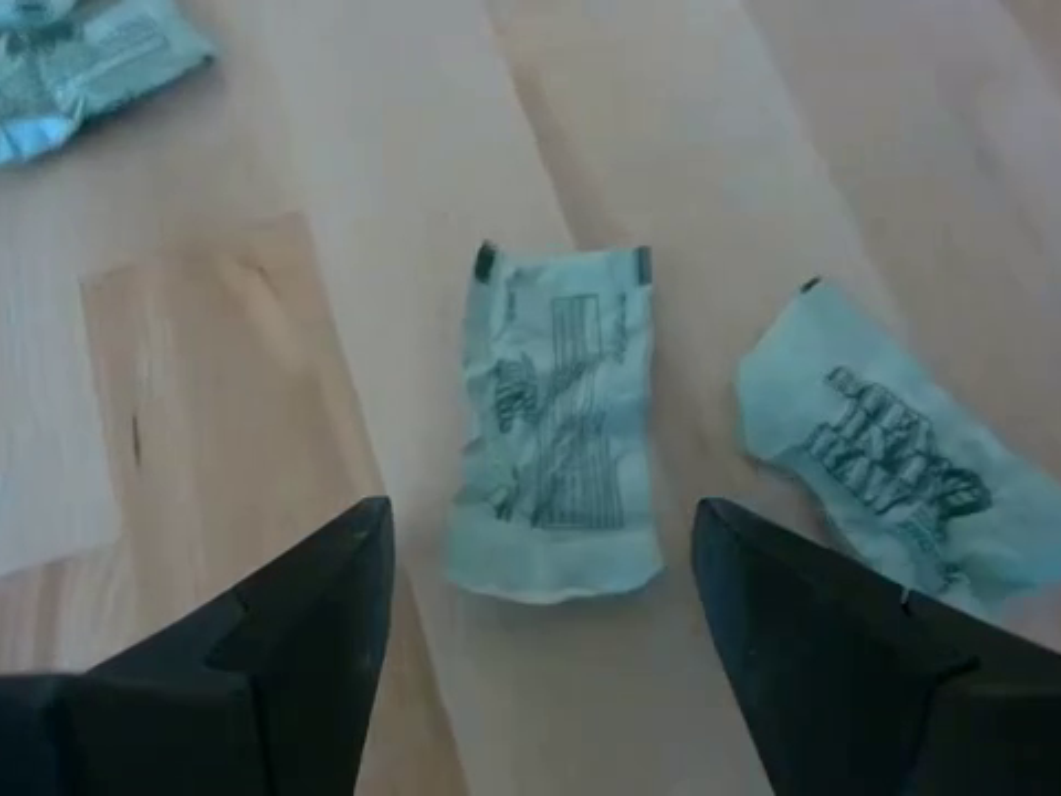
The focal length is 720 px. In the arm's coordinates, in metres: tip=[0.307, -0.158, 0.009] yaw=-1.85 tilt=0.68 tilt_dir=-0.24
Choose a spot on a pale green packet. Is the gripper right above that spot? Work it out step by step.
Pale green packet: at (551, 540)
Where the gripper would land: (547, 529)
Gap right in the image ≈ 0.001 m
Gap up in the image ≈ -0.002 m
Image right, in the arm's axes = (cos(yaw), sin(yaw)) = (cos(-1.85), sin(-1.85)) = (-0.276, -0.961)
Image up, in the arm's axes = (-sin(yaw), cos(yaw)) = (0.961, -0.276)
Move = gap right · image right + gap up · image up = 0.001 · (-0.276, -0.961) + (-0.002) · (0.961, -0.276) = (-0.002, 0.000) m
Target = tip + move = (0.307, -0.158) + (-0.002, 0.000) = (0.305, -0.158) m
Distance to move = √((-0.002)² + 0.000²) = 0.002 m
Lined up (within 0.02 m)? 0.002 < 0.02, so yes
